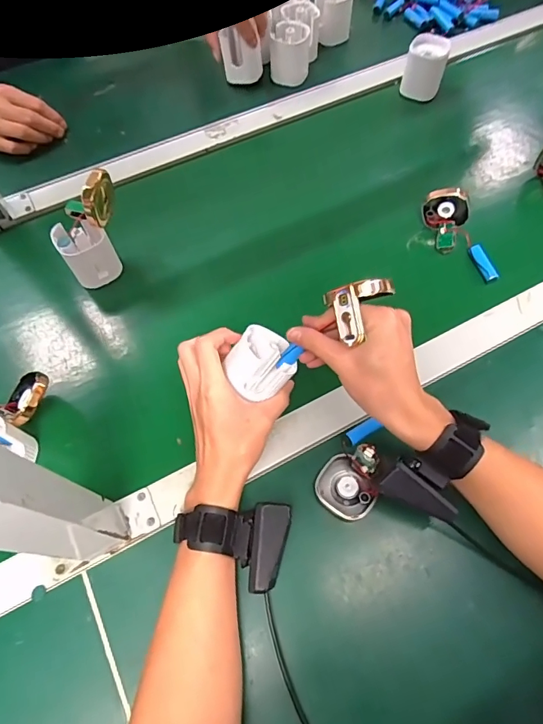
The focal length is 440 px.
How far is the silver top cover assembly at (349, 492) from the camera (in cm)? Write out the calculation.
Edges: (324, 464), (365, 516)
Actual size: about 6.1 cm
Apparent size = sqrt((365 - 324)^2 + (516 - 464)^2) = 66 px
Distance = focal length * actual size / apparent size = 440 * 6.1 / 66 = 40.7 cm
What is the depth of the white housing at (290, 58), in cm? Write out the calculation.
Edges: (289, 20), (289, 87)
Actual size: about 10.4 cm
Apparent size = 87 - 20 = 67 px
Distance = focal length * actual size / apparent size = 440 * 10.4 / 67 = 68.3 cm
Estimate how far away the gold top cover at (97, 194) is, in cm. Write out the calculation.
Edges: (104, 169), (97, 225)
Actual size: about 6.0 cm
Apparent size = sqrt((104 - 97)^2 + (225 - 169)^2) = 56 px
Distance = focal length * actual size / apparent size = 440 * 6.0 / 56 = 47.1 cm
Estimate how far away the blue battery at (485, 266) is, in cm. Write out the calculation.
Edges: (472, 245), (494, 281)
Actual size: about 5.0 cm
Apparent size = sqrt((494 - 472)^2 + (281 - 245)^2) = 42 px
Distance = focal length * actual size / apparent size = 440 * 5.0 / 42 = 52.4 cm
